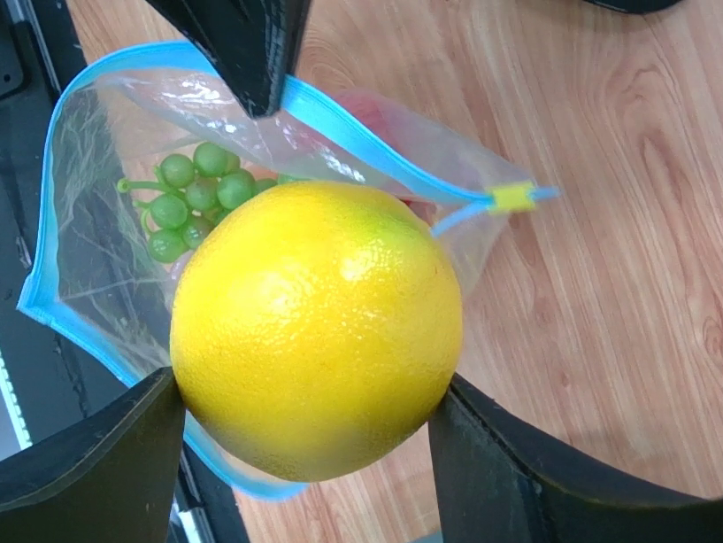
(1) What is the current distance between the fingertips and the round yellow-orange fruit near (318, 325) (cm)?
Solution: 4.1 cm
